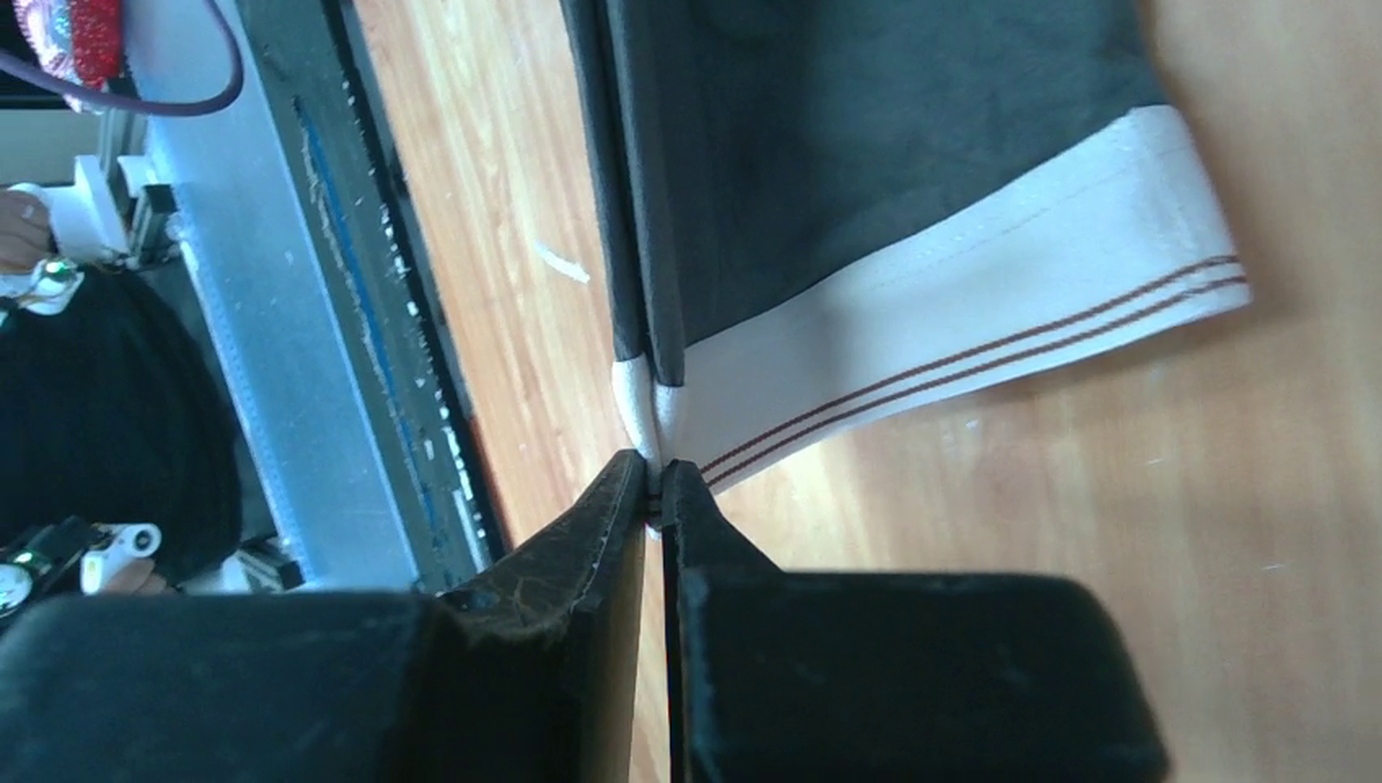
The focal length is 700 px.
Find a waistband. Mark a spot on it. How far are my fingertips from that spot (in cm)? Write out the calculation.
Where the fingertips would meet: pixel (655, 472), depth ≈ 14.9 cm
Waistband: pixel (978, 327), depth ≈ 14.7 cm
Forward = object depth − fingertip depth = 14.7 − 14.9 = -0.2 cm
Right of the fingertips ≈ 6.8 cm
Down from the fingertips ≈ -3.1 cm
Total distance = √(forward² + right² + down²) = √((-0.2)² + 6.8² + (-3.1)²) = 7.5 cm
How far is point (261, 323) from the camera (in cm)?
61.0
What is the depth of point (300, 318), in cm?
51.9
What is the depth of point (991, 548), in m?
0.168
